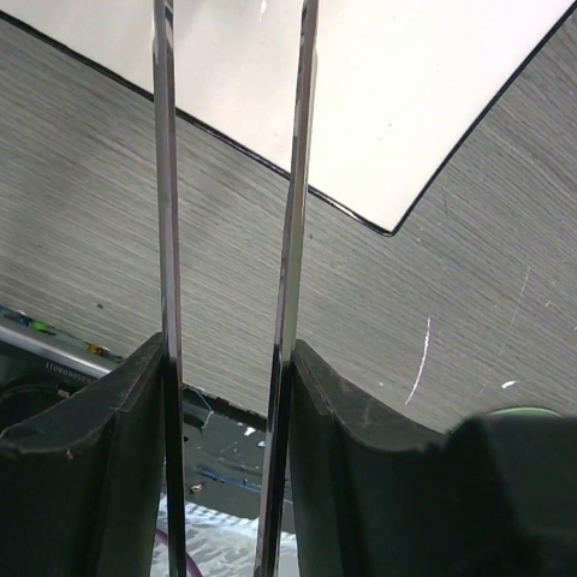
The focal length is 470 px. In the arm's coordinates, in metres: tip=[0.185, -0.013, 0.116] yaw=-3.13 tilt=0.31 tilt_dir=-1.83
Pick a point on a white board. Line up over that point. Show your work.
White board: pixel (412, 69)
Where the gripper would land: (210, 206)
Error right in the image ≈ 0.082 m
Error up in the image ≈ 0.067 m
Image right, in the arm's axes = (cos(yaw), sin(yaw)) = (cos(-3.13), sin(-3.13)) = (-1.000, -0.012)
Image up, in the arm's axes = (-sin(yaw), cos(yaw)) = (0.012, -1.000)
Move = error right × image right + error up × image up = 0.082 × (-1.000, -0.012) + 0.067 × (0.012, -1.000) = (-0.081, -0.068) m
Target = tip + move = (0.185, -0.013) + (-0.081, -0.068) = (0.104, -0.081) m
Length of the move = √((-0.081)² + (-0.068)²) = 0.106 m
Lined up already (within 0.02 m)? 0.106 ≥ 0.02, so no
